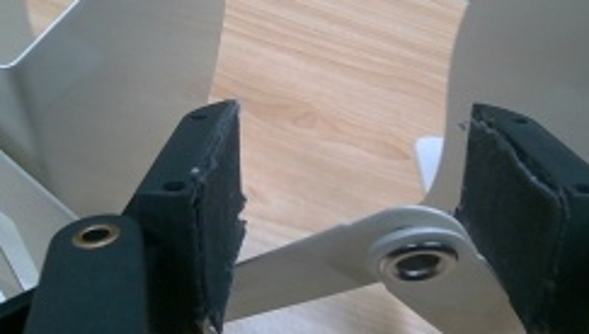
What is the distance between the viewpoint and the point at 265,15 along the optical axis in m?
0.344

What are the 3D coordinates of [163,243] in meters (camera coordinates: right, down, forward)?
(-0.018, 0.010, 0.073)

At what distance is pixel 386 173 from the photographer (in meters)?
0.270

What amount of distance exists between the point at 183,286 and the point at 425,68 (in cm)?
28.2

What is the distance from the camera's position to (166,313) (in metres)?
0.079

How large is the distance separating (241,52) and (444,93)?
126mm

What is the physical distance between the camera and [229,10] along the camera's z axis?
344mm

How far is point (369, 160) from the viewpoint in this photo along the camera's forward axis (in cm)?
27.4

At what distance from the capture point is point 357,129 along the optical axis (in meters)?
0.288

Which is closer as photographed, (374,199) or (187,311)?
(187,311)

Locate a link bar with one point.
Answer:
[318, 274]

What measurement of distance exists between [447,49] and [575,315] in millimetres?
294

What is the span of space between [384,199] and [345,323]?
2.65 inches

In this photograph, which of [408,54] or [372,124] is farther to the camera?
[408,54]

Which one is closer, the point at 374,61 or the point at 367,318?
the point at 367,318

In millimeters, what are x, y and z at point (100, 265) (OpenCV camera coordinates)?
(-23, 12, 65)

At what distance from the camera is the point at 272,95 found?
297mm

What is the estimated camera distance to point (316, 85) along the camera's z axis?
1.003 ft
